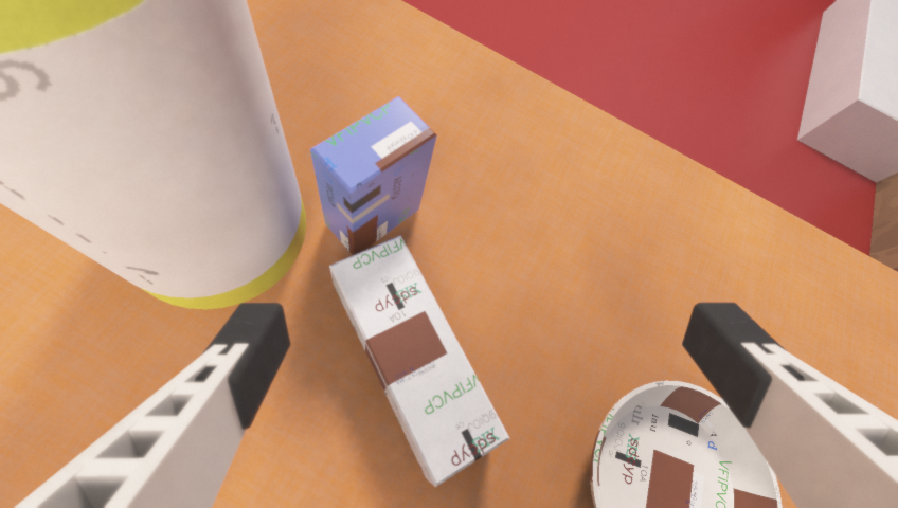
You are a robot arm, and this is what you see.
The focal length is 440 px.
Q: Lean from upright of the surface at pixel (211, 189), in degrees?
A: 0 deg
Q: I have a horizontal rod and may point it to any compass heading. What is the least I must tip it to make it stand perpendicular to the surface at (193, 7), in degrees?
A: 0 deg
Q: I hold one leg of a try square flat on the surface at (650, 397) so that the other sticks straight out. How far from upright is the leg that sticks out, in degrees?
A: 54 deg
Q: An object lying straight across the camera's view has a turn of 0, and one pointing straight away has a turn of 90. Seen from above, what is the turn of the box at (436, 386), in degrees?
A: 61 deg
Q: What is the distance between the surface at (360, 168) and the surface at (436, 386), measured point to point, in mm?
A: 68 mm
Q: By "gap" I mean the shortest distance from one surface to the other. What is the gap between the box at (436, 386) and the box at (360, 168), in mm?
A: 7 mm
